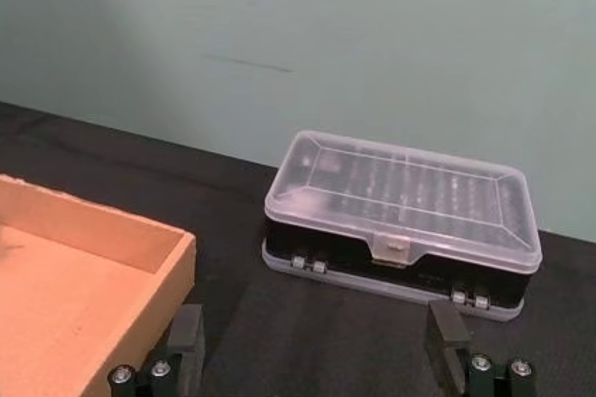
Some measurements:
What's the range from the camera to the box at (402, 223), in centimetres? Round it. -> 32 cm
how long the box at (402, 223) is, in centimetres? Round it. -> 15 cm
